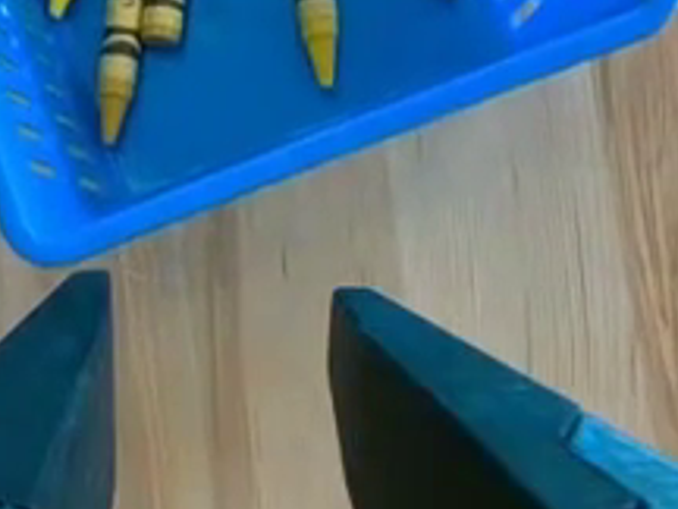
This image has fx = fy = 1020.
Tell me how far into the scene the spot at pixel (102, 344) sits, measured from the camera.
0.086 m
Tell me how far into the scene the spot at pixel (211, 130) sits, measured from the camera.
0.215 m
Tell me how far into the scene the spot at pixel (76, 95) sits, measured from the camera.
0.213 m
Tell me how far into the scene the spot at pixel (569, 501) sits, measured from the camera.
0.068 m
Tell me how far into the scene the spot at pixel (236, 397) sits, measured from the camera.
0.213 m
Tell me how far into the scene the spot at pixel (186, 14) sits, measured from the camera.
0.217 m
